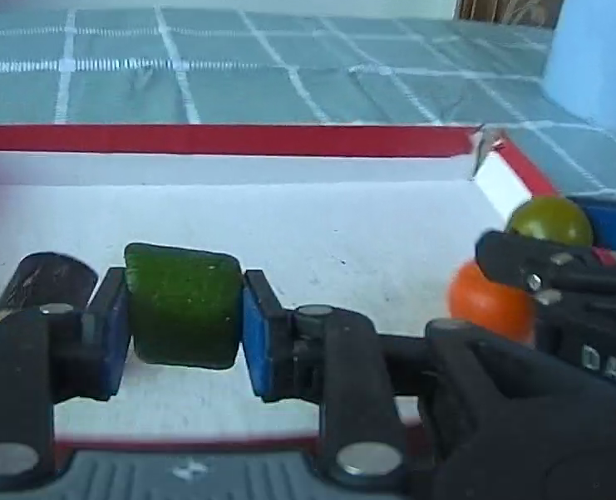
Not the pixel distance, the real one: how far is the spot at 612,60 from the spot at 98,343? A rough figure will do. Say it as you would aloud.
fifty-two centimetres

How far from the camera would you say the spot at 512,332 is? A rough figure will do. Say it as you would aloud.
twenty-five centimetres

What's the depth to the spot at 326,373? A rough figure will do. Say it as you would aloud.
nine centimetres

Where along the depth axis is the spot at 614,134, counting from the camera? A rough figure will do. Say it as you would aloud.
fifty centimetres

